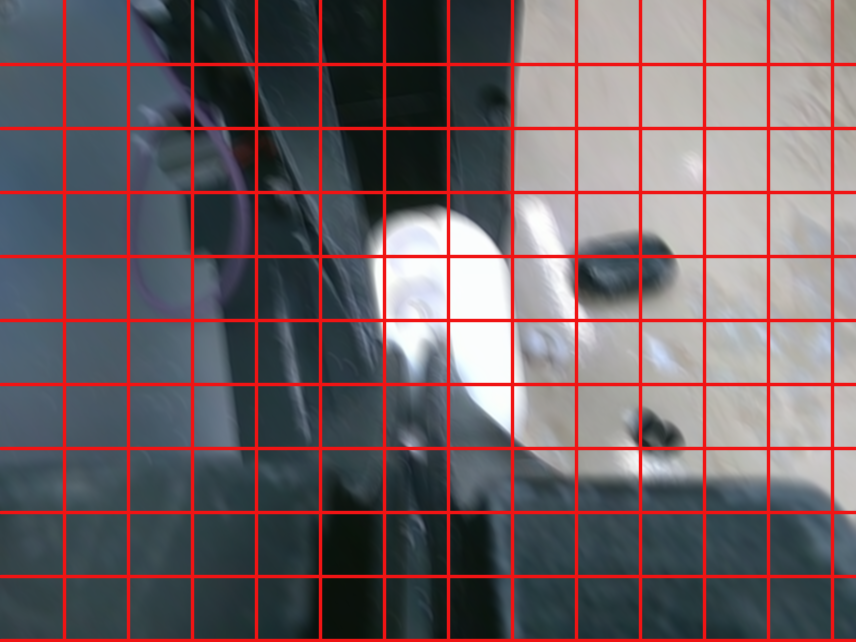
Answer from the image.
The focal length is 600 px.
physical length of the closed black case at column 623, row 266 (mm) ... 67
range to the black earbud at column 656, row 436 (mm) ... 376
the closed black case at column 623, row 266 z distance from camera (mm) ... 395
